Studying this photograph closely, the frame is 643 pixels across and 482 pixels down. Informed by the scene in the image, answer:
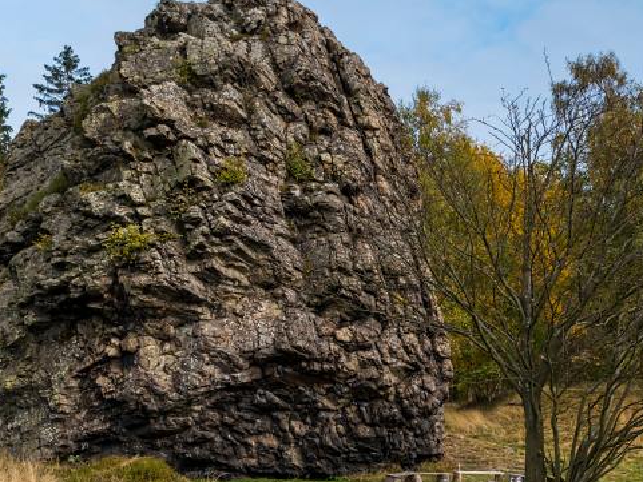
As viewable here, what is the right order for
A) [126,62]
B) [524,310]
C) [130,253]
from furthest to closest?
[126,62], [130,253], [524,310]

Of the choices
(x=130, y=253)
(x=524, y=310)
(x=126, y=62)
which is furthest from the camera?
(x=126, y=62)

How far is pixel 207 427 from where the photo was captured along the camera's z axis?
1653cm

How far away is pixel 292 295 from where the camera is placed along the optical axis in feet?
57.8

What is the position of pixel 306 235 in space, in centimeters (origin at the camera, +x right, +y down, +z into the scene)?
(-32, -12, 1866)

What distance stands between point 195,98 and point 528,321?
11252 millimetres

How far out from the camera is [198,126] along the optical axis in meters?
18.2

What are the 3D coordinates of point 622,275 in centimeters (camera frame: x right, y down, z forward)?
(498, 57, 1115)

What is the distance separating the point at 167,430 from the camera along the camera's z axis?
638 inches

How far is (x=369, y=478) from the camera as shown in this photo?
1705 cm

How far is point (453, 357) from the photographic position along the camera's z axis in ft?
93.1

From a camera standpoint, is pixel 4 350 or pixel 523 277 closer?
pixel 523 277

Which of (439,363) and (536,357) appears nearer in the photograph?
(536,357)

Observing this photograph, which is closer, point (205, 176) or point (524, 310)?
point (524, 310)

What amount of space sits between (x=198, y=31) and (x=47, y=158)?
5.44 metres

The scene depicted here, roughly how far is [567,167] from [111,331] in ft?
34.7

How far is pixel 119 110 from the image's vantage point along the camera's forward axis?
1843 centimetres

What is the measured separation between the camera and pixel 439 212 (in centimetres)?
1541

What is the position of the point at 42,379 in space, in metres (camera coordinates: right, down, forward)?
(-5.96, 3.06, 16.60)

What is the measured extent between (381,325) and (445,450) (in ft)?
19.5

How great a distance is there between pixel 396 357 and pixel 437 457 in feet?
11.0

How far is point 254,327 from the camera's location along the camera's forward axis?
55.4ft

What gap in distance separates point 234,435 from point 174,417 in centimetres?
152
